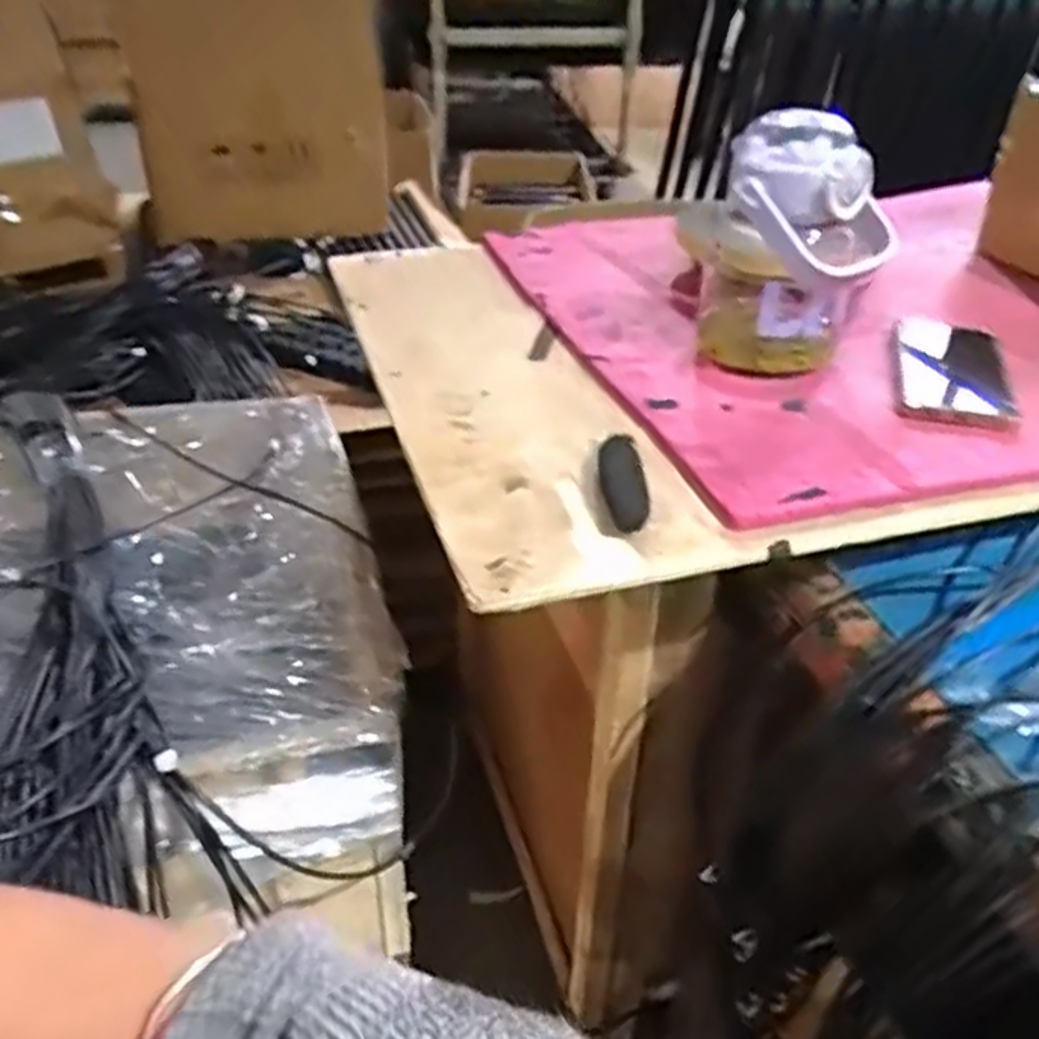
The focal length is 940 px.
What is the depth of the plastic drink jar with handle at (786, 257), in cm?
69.5
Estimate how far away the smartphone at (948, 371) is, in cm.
71.0
